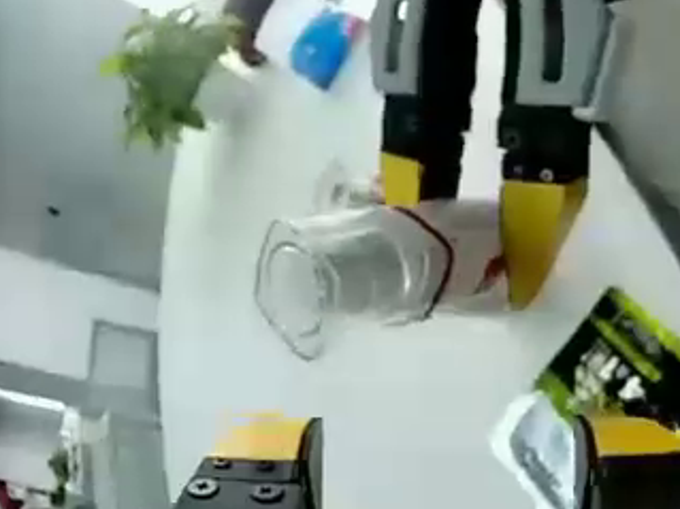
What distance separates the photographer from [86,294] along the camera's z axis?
2569mm

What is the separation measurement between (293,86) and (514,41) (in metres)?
0.765

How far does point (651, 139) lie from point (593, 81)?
0.784ft

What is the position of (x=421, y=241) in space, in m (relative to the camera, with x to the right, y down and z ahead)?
(0.020, -0.003, 0.113)

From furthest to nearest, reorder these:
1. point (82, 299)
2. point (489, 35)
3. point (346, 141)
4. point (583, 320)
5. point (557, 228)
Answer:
point (82, 299)
point (346, 141)
point (489, 35)
point (583, 320)
point (557, 228)

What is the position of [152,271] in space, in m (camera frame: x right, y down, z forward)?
(-1.430, 0.142, 3.215)

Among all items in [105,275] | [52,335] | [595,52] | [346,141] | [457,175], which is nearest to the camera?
[595,52]

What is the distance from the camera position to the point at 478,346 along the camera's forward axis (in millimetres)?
357

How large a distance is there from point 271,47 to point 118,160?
2284 mm

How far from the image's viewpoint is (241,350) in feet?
2.396

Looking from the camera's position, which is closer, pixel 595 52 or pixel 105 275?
pixel 595 52

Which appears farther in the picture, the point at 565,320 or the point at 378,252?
the point at 565,320

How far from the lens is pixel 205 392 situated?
0.838 metres

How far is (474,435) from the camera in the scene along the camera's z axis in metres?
0.340

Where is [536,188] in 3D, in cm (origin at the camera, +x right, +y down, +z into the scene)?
(5.6, -1.9, 11.9)

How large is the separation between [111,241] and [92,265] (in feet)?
0.878

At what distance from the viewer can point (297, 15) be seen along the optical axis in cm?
64.6

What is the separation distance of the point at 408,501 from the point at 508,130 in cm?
37.6

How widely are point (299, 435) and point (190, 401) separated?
90.3 centimetres

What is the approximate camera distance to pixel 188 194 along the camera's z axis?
4.188 ft

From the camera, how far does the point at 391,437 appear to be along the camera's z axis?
1.369 ft

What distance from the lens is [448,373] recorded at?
1.238 feet

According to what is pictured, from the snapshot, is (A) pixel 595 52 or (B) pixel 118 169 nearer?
(A) pixel 595 52
